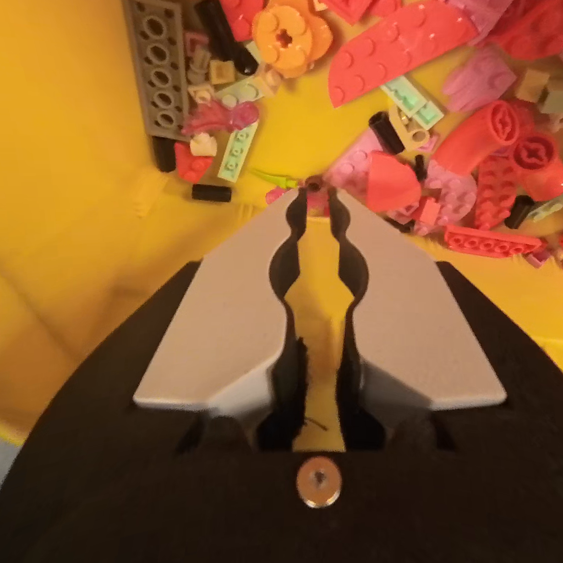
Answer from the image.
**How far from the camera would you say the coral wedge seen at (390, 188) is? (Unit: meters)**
0.140 m.

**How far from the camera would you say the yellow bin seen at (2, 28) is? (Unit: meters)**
0.071 m.

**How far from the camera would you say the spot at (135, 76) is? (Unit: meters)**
0.119 m.

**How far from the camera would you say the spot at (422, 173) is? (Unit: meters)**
0.138 m.

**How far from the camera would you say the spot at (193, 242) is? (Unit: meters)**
0.159 m.

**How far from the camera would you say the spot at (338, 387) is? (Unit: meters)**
0.138 m.

